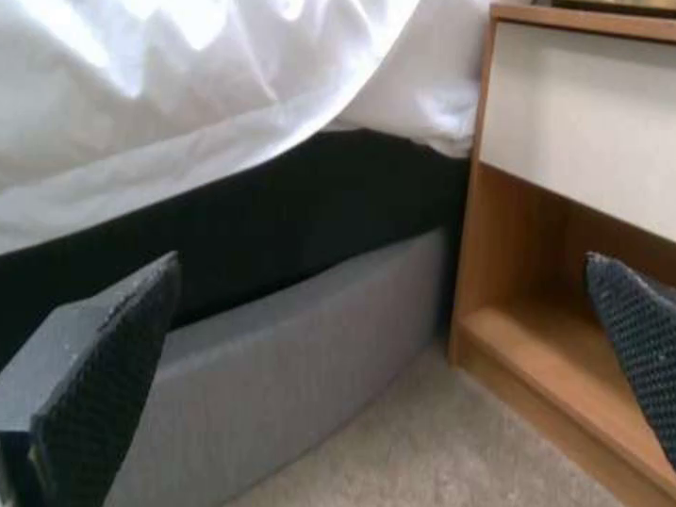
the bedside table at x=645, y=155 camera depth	51.2 cm
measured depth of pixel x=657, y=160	50.2 cm
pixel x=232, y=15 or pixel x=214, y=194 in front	pixel x=232, y=15
